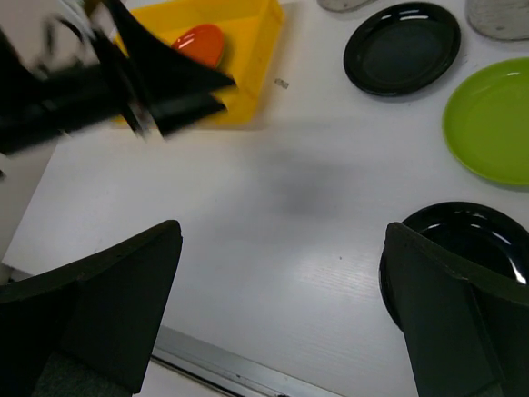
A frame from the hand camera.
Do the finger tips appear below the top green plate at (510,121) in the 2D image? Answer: Yes.
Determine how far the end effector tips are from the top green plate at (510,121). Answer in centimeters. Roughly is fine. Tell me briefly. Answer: 35 cm, roughly.
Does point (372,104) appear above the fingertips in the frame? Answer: Yes.
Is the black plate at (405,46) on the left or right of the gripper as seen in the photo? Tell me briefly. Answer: Right, as far as I can tell.
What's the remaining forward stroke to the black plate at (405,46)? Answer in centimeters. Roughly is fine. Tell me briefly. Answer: It's 37 cm.
